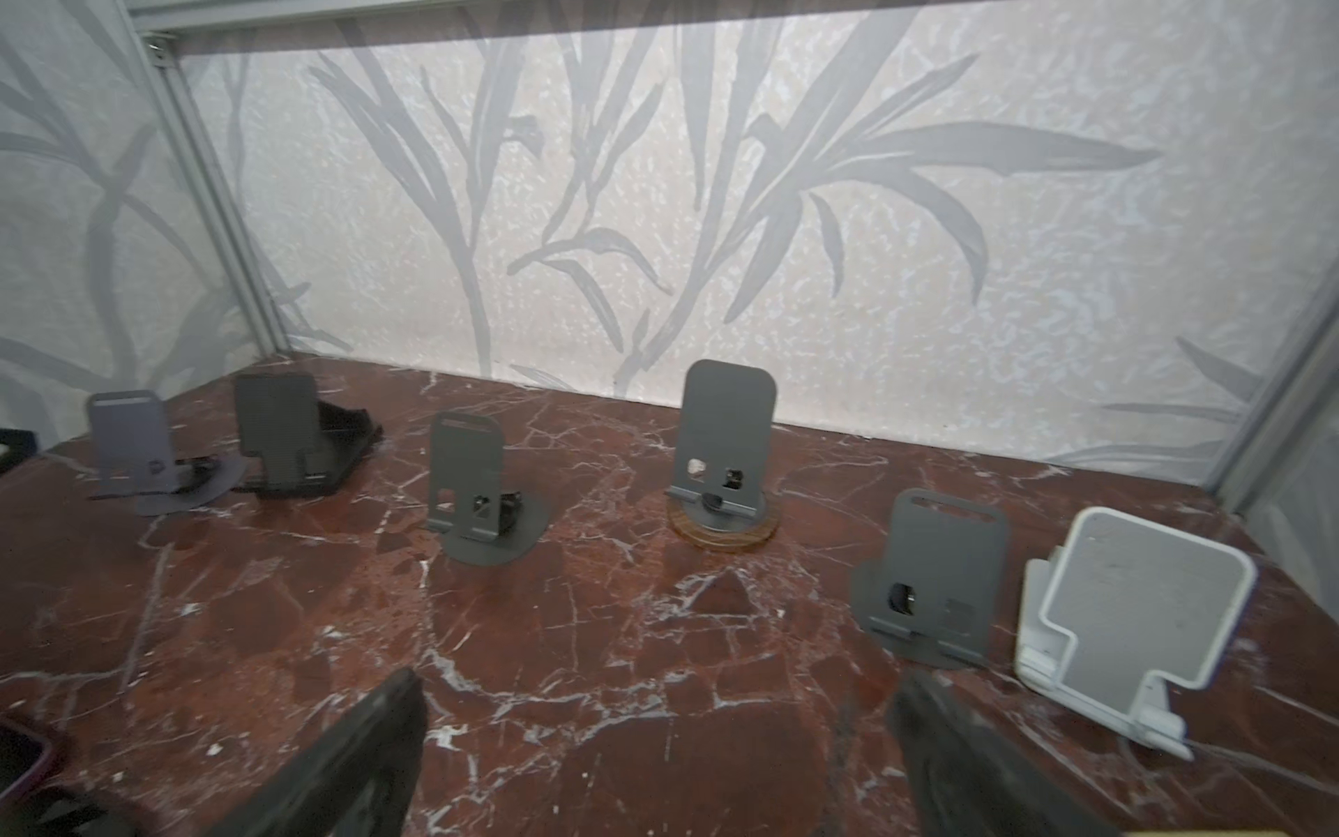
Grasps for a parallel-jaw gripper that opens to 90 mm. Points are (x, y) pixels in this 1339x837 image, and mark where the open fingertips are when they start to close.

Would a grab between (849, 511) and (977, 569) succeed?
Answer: No

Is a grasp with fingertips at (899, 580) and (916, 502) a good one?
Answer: Yes

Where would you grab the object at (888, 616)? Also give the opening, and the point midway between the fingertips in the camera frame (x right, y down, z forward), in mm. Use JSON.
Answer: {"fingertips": [[865, 537], [1016, 566]], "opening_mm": 81, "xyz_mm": [170, 72, 280]}

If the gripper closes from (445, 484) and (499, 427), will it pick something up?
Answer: Yes

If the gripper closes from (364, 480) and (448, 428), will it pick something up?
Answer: No

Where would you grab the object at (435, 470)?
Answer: [[396, 470], [513, 437]]

